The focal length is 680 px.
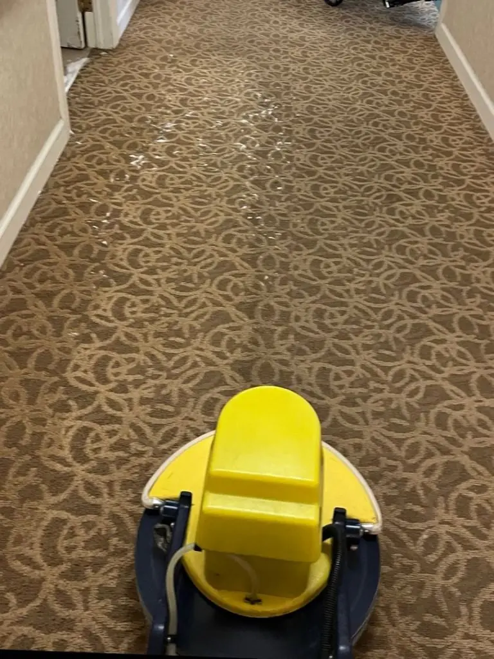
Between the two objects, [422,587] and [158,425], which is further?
[158,425]

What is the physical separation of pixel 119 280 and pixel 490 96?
168 centimetres

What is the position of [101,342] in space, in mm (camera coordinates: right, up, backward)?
(-343, -30, -1599)

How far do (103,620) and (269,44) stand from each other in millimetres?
2733

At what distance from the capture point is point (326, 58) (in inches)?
120

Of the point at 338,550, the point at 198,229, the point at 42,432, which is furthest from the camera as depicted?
the point at 198,229

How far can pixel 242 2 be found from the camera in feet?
11.8

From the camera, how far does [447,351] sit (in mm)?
1634

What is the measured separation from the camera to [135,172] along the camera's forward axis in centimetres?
221

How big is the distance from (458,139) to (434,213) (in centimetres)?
56

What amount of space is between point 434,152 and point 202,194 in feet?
2.87

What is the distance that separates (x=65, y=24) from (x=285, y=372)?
2.09m

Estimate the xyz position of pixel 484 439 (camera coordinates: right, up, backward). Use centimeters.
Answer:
(50, -23, -143)

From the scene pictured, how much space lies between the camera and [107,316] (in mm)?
1667

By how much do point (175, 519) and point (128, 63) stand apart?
2361 millimetres

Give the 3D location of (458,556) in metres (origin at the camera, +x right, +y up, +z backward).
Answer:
(0.38, -0.41, -1.22)

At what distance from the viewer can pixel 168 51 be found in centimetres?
302

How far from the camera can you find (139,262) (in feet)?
6.05

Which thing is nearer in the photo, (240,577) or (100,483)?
(240,577)

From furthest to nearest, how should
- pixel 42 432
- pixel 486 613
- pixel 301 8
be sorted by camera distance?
pixel 301 8, pixel 42 432, pixel 486 613

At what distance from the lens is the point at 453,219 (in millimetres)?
2076

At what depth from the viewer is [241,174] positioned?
2240mm
